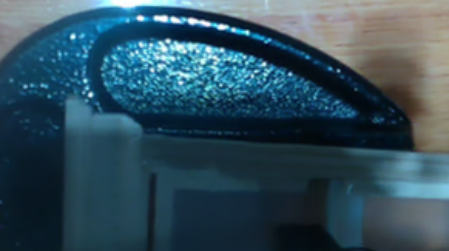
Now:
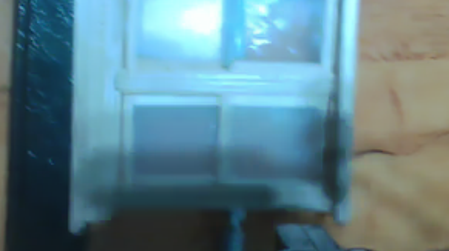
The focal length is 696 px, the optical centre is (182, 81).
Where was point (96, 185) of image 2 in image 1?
out of view
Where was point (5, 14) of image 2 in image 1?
out of view
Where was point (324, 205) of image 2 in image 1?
out of view
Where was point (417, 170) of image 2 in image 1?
out of view
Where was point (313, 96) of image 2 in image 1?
out of view
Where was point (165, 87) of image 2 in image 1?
out of view
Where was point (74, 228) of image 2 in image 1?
out of view
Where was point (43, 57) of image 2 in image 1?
out of view
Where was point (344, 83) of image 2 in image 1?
out of view
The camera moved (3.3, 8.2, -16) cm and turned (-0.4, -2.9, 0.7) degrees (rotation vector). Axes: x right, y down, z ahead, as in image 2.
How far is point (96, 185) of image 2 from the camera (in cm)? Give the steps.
In image 1: out of view, so can't triangulate
Estimated depth ≈ 36.7 cm
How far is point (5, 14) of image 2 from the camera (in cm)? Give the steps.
In image 1: out of view, so can't triangulate
Estimated depth ≈ 39.1 cm
